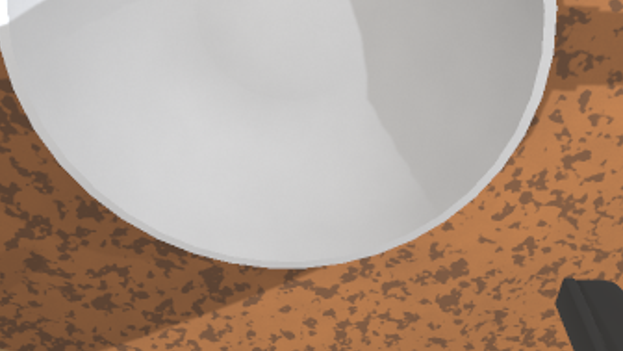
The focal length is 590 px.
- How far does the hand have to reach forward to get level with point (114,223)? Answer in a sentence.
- The remaining forward travel before the fingers are even with point (114,223) is 4.3 inches.
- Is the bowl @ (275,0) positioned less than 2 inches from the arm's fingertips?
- No
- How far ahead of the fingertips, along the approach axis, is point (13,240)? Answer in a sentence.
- The forward offset of point (13,240) from the gripper's fingertips along the gripper's axis is 4.3 inches.
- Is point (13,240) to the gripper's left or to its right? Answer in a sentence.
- In the photo, point (13,240) is found to the left of the gripper.
